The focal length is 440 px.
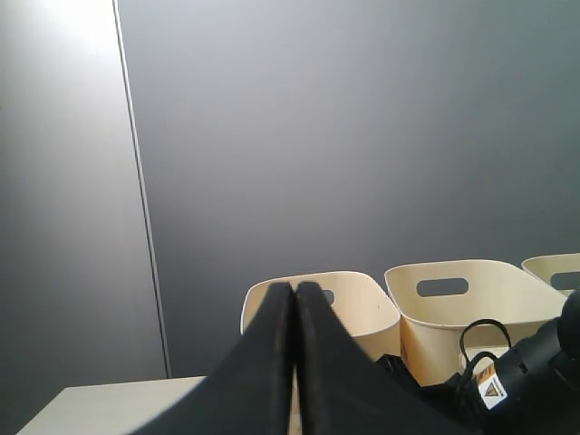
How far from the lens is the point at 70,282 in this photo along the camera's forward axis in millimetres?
866

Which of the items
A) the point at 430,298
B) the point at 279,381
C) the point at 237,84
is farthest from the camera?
the point at 237,84

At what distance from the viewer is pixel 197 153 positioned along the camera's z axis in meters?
0.938

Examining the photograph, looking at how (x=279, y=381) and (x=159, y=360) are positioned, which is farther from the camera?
(x=159, y=360)

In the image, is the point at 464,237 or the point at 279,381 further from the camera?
the point at 464,237

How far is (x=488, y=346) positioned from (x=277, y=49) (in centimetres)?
66.2

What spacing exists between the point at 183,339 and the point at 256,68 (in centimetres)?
62.4

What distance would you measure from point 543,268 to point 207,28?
72.2 centimetres

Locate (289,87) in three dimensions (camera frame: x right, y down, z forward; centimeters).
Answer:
(0.1, -22.0, 89.2)

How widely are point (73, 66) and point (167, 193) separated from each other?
30.3 centimetres

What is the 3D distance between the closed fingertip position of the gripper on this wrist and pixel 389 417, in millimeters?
61

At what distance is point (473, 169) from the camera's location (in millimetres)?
891

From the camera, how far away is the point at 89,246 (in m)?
0.890

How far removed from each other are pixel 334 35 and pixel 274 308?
84.1 centimetres

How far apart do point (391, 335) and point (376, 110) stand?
1.772 ft

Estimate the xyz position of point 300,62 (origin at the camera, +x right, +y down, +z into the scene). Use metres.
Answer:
(0.023, -0.267, 0.881)

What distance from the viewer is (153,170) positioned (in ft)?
3.136

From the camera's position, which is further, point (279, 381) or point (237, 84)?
point (237, 84)

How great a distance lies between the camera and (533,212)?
0.894 m

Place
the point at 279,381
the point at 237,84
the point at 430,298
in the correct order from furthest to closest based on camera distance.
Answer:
the point at 237,84, the point at 430,298, the point at 279,381

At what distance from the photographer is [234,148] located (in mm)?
928

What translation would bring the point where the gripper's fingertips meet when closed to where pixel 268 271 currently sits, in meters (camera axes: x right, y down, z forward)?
(-0.046, 0.130, 0.854)

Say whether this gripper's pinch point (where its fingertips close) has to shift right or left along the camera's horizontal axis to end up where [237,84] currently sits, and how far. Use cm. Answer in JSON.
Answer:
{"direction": "left", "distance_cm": 10.4}

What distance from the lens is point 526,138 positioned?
2.852 ft

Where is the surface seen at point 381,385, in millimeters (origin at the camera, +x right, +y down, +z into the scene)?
(14, 29, 70)

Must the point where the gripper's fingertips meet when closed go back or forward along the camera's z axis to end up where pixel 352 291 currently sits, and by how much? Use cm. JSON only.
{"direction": "forward", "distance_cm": 52.1}

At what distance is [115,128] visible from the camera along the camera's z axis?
927 mm
